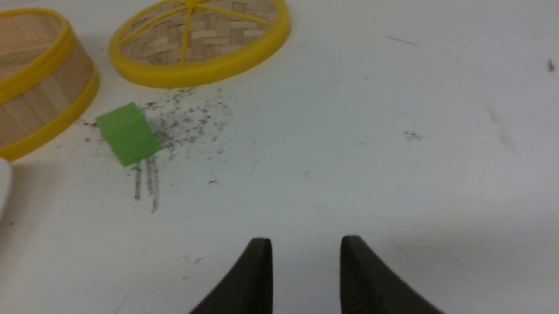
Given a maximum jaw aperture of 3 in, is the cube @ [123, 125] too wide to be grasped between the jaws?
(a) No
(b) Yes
a

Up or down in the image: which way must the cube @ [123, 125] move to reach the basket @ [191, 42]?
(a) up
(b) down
a

